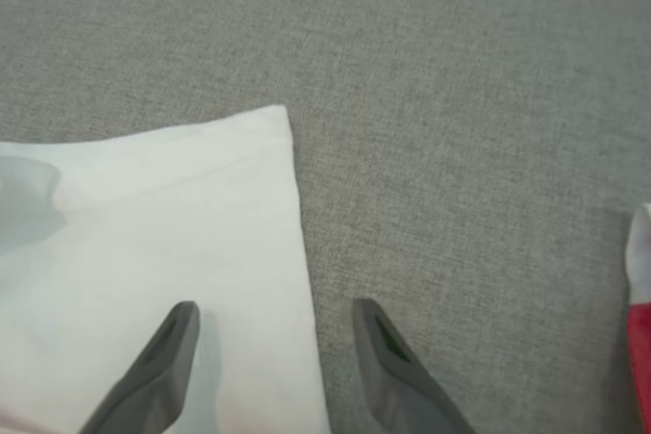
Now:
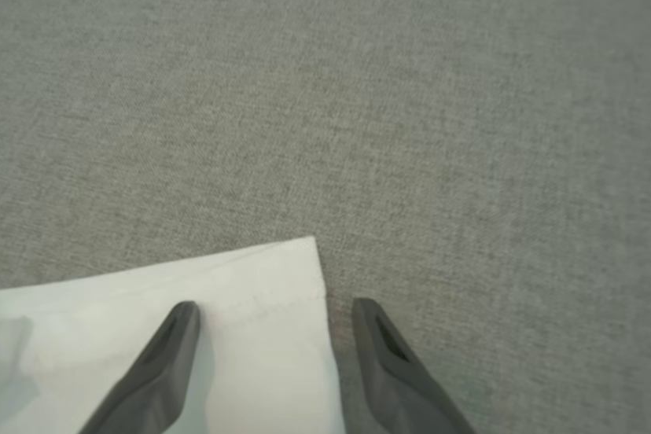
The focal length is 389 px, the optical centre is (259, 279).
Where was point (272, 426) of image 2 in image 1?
[248, 247]
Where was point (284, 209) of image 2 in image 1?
[264, 90]
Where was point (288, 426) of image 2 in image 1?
[260, 247]
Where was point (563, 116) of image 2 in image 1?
[493, 22]
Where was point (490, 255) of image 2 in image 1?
[424, 123]
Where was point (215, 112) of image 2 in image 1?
[210, 18]
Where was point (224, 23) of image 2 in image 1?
out of view
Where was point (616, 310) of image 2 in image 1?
[519, 162]
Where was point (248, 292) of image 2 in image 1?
[233, 153]
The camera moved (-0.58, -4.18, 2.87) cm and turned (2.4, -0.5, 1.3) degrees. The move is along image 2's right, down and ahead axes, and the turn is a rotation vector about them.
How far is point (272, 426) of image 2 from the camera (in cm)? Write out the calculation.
In image 1: (248, 247)
Lens distortion: small
Without the rotation = (248, 247) rotated by (-2.4, 0.5, -1.3) degrees = (251, 264)
Parallax in y = 264 - 426 = -162 px
Pixels from centre = 264 - 279 = -15 px
Depth = (focal length · move down - pixels from centre · move ahead) / parallax = (389 · (-4.18) - (-15) · 2.87) / (-162) = (-1626.02 - (-43.05)) / (-162) = -1582.97 / (-162) = 9.8 cm
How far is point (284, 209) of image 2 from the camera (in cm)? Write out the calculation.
In image 1: (264, 90)
Lens distortion: small
Without the rotation = (264, 90) rotated by (-2.4, 0.5, -1.3) degrees = (263, 110)
Parallax in y = 110 - 209 = -99 px
Pixels from centre = 110 - 279 = -169 px
Depth = (focal length · move down - pixels from centre · move ahead) / parallax = (389 · (-4.18) - (-169) · 2.87) / (-99) = (-1626.02 - (-485.03)) / (-99) = -1140.99 / (-99) = 11.5 cm
